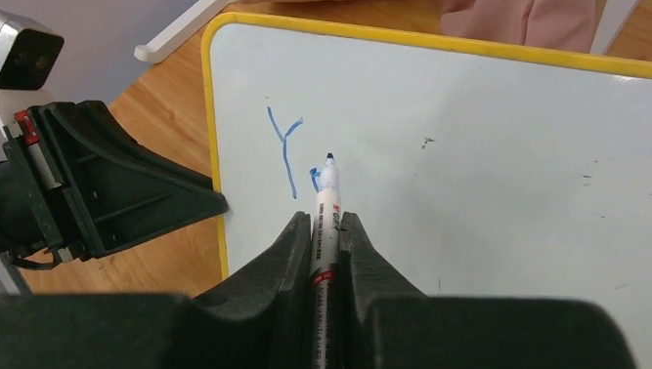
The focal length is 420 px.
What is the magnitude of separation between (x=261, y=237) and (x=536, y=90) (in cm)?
18.7

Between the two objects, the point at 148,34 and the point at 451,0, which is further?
the point at 148,34

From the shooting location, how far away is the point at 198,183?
0.931 ft

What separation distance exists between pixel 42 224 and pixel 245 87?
145mm

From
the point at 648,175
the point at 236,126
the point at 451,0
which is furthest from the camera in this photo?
the point at 451,0

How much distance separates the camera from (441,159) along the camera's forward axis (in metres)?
0.201

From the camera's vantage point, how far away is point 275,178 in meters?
0.256

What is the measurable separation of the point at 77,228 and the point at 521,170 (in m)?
0.257

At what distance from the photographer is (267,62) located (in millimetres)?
225

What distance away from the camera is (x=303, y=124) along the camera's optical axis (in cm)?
23.0

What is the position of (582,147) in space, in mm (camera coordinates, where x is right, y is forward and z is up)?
(107, 170, 15)

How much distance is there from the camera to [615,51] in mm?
427

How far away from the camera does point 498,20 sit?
0.344 m

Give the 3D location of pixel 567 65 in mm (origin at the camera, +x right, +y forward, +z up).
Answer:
(96, 160, 47)

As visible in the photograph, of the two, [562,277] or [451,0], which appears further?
[451,0]

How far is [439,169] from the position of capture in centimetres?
20.4

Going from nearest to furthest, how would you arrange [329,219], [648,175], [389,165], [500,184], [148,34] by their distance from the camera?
[329,219] < [648,175] < [500,184] < [389,165] < [148,34]

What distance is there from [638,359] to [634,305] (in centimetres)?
3.3

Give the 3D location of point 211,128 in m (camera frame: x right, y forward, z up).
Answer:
(-0.071, 0.263, 0.035)

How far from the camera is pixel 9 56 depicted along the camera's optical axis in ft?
0.821

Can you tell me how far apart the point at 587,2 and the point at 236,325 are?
333 mm

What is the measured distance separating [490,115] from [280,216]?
0.464ft

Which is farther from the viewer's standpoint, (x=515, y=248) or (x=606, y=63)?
(x=515, y=248)
